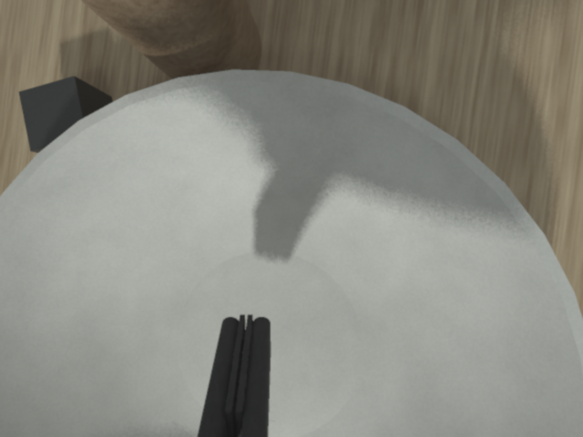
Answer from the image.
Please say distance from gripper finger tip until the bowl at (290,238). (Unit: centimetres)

4.1 centimetres.

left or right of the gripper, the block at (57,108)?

Left.

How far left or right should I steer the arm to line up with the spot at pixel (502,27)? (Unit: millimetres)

Right: 94 millimetres.

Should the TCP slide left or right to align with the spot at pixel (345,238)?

Right.

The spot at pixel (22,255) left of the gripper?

Yep.

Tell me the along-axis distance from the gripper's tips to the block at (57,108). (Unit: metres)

0.051 metres.

